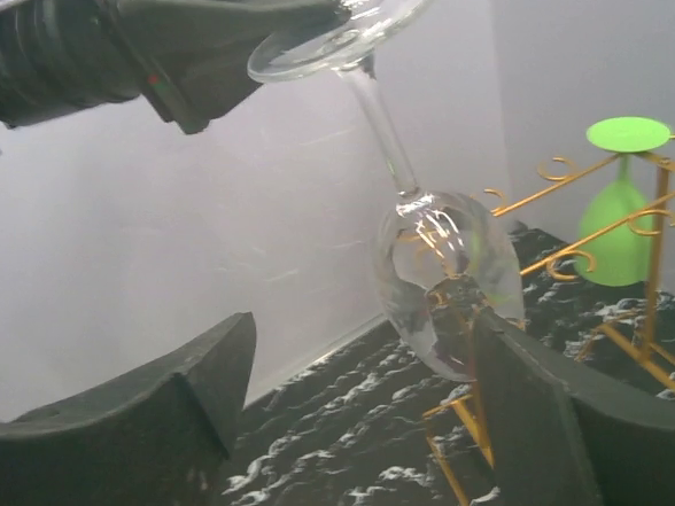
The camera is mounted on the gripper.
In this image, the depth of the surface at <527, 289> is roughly 82 cm.
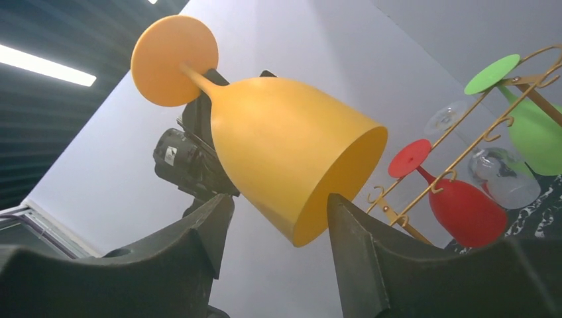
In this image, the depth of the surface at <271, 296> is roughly 83 cm.
